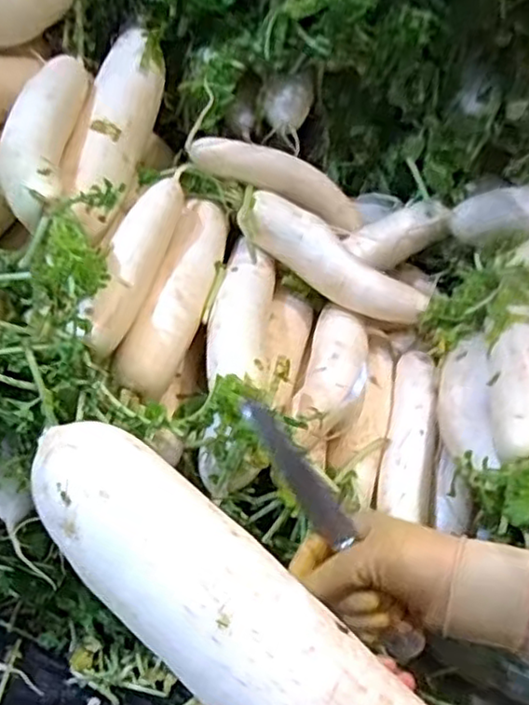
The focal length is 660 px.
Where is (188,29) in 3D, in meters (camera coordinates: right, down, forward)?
(-0.098, -0.391, 0.876)

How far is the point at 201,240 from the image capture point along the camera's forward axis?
78.7 cm

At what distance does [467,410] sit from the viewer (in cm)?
73.9

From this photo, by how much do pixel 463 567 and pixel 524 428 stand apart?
293 millimetres

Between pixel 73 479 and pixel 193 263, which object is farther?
pixel 193 263

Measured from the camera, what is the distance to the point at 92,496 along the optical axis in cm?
31.7

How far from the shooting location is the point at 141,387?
66.5 cm

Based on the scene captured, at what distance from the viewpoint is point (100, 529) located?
0.31 m

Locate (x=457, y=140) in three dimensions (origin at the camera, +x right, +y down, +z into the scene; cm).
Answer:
(23.8, -25.9, 90.9)

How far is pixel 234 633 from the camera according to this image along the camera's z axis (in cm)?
29.9

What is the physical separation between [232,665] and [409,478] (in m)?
0.49

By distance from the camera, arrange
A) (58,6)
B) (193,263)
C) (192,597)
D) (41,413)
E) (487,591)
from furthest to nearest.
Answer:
(58,6) → (193,263) → (41,413) → (487,591) → (192,597)

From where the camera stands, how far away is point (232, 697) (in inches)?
11.68

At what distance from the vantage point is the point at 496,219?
0.88 metres

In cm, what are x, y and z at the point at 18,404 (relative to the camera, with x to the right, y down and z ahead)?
(-23.1, 4.9, 59.8)

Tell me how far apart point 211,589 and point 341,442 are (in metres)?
0.47

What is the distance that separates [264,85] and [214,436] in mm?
485

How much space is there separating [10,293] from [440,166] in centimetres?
56.2

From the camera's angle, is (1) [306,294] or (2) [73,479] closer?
(2) [73,479]

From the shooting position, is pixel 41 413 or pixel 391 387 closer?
pixel 41 413

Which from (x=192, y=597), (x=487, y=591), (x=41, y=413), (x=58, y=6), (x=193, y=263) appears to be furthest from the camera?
(x=58, y=6)

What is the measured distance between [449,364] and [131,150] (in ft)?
1.47

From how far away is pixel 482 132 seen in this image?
2.925 ft
